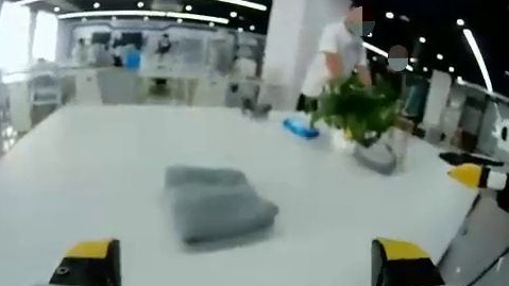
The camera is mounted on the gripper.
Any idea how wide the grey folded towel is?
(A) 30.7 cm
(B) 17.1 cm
(B) 17.1 cm

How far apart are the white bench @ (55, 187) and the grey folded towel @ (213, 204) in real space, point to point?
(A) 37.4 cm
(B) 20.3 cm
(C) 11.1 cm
(A) 37.4 cm

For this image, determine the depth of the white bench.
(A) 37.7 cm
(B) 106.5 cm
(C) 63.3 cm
(A) 37.7 cm

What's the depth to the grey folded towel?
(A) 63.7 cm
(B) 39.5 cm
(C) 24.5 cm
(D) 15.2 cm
(B) 39.5 cm

